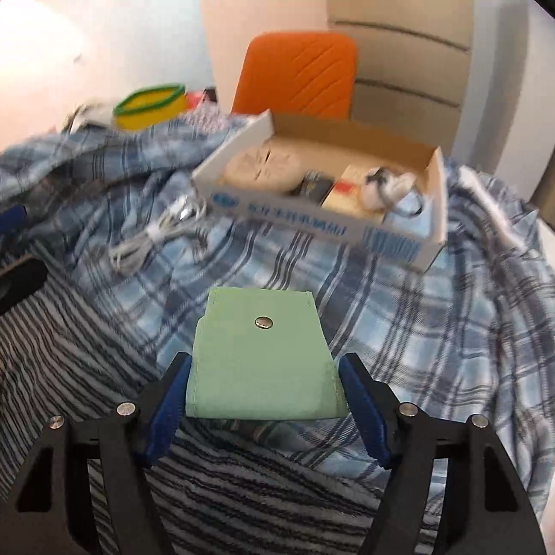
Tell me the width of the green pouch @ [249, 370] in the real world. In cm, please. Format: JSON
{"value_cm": 6.6}
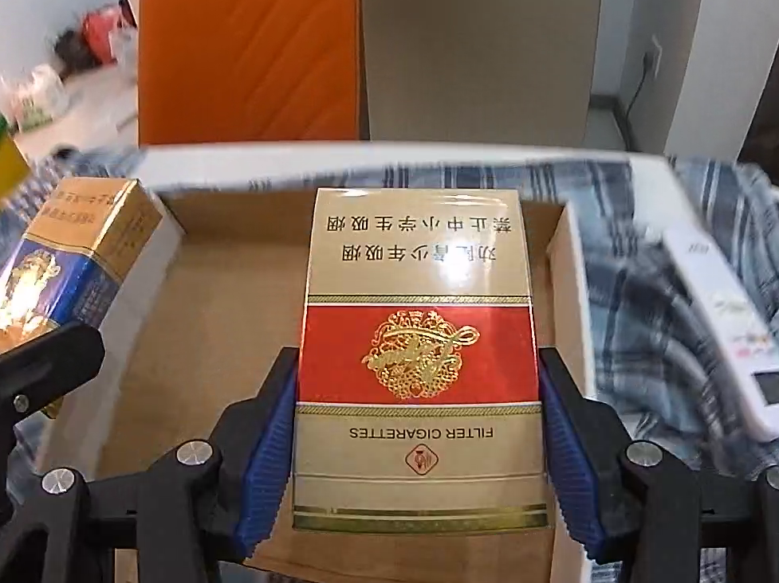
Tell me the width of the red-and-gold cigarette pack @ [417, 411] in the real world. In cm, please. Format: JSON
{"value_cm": 5.5}
